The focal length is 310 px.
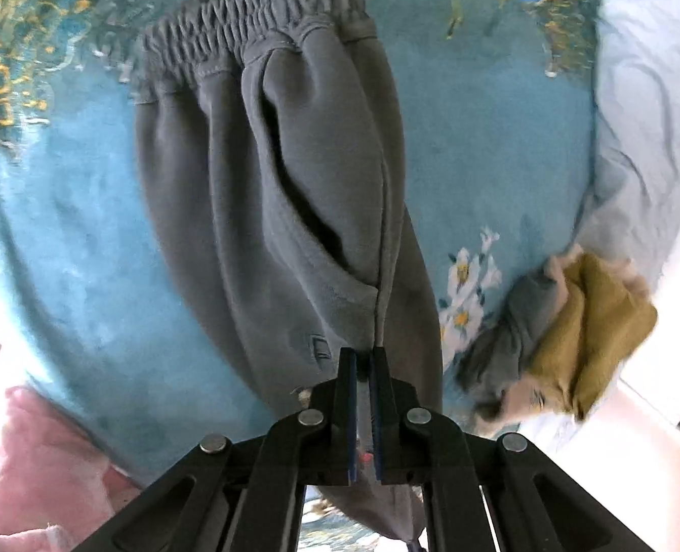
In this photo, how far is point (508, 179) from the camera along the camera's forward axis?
0.939ft

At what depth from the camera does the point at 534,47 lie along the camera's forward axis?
8.69 inches

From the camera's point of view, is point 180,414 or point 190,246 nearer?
point 190,246

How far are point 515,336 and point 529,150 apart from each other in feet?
0.745

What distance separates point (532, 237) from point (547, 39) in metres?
0.259

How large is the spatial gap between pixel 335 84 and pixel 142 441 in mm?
367

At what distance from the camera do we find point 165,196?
0.168m

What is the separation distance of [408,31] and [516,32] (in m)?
0.143

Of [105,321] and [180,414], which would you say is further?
[180,414]

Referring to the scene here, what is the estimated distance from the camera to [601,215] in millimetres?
329

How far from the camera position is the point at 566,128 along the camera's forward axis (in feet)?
0.930

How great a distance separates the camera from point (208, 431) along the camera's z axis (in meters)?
0.279

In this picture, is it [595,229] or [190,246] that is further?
[595,229]

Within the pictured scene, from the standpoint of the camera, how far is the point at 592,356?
331 millimetres

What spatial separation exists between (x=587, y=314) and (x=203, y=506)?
1.564ft

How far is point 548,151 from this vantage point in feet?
0.948

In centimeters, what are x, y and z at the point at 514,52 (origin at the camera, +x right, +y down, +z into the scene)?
(17.5, -23.1, 21.9)

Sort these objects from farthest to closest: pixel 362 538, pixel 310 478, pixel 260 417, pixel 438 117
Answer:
pixel 362 538 → pixel 260 417 → pixel 438 117 → pixel 310 478

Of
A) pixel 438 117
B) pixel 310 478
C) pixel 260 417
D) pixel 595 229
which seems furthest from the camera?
pixel 595 229

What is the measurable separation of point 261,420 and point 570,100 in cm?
53.3

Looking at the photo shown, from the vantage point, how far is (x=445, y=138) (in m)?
0.242

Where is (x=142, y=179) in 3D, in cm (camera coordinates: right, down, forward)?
(-12.6, -6.1, 16.1)

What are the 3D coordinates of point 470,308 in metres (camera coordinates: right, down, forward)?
(0.157, 0.039, 0.350)
